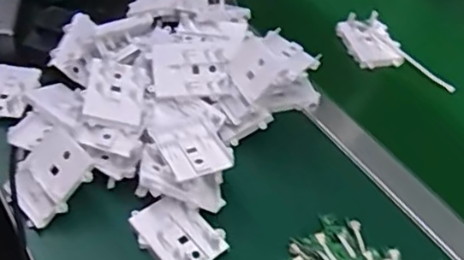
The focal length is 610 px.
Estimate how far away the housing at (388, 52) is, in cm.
80.7
